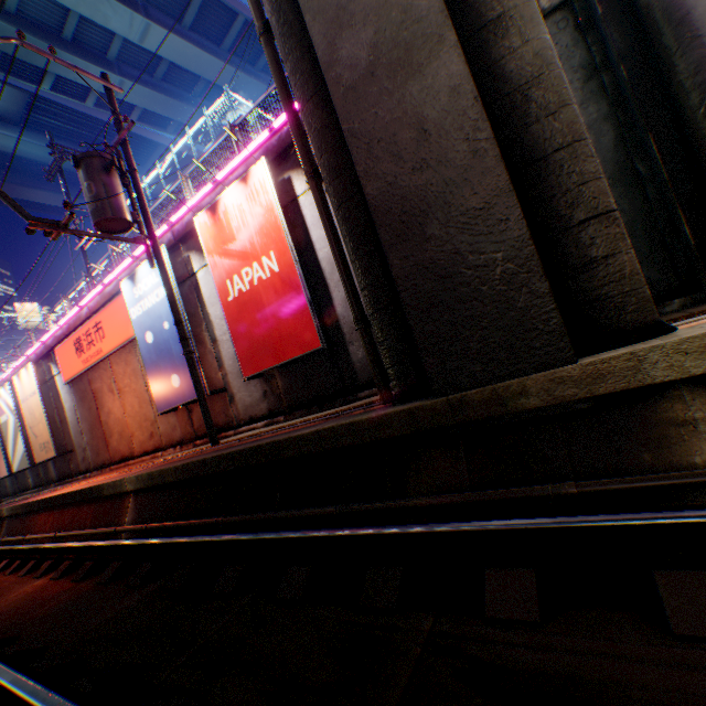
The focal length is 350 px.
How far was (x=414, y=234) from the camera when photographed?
4109mm

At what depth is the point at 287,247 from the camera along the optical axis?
768 cm

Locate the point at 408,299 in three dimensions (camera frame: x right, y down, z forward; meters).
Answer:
(0.67, -0.64, 4.23)

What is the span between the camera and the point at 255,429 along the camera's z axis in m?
9.58

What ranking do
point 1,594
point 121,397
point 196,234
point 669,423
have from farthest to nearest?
point 121,397 > point 196,234 > point 1,594 > point 669,423

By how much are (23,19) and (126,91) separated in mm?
6611

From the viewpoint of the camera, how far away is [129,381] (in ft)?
42.7

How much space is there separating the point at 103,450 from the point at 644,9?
19.4 meters

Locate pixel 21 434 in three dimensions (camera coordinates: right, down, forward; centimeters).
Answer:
(-1652, 404, 1759)

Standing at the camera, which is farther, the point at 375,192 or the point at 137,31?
the point at 137,31

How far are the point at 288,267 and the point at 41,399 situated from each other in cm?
1539

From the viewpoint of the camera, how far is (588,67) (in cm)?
525

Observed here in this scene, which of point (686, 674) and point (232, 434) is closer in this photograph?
point (686, 674)

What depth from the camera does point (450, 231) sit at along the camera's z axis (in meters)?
3.90

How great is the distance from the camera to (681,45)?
4184 millimetres

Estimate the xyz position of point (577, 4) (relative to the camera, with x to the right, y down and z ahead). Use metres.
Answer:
(3.31, -5.13, 5.21)

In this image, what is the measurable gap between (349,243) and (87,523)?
9995mm

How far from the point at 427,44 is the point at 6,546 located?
47.4 ft

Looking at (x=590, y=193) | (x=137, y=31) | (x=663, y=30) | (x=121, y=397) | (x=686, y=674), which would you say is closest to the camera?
(x=686, y=674)

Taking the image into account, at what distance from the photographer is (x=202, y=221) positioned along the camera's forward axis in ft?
29.4

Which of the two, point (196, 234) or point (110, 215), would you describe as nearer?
point (110, 215)

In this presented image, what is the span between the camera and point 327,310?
815 centimetres

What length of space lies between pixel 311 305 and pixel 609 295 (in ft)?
17.4
